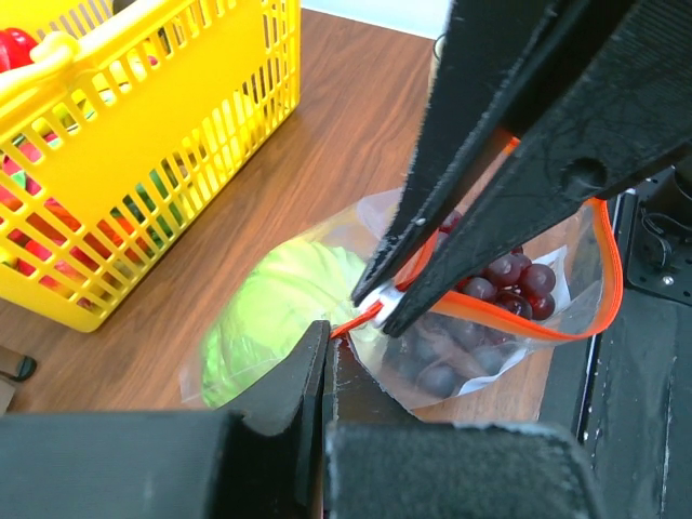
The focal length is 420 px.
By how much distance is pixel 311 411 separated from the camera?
0.079m

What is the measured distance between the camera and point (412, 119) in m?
0.556

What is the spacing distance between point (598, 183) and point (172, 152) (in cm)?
38.0

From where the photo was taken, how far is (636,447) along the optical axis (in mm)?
346

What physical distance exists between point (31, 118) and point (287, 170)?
0.290 metres

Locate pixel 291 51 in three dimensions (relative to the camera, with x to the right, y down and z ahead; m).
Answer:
(-0.071, -0.246, 0.486)

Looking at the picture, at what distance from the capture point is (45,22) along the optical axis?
0.487 meters

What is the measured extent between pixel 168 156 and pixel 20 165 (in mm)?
132

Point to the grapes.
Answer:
(503, 283)

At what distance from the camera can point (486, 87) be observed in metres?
0.086

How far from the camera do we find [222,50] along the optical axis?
37.7 cm

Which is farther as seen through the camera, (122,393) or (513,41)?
(122,393)

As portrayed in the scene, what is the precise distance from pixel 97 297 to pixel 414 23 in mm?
632

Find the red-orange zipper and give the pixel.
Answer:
(608, 270)

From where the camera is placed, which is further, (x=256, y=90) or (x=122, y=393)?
(x=256, y=90)

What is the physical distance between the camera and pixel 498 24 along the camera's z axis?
77mm

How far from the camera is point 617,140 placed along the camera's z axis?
75mm

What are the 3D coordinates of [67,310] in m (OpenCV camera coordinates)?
(-0.242, 0.041, 0.354)

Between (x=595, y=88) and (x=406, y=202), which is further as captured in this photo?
(x=406, y=202)
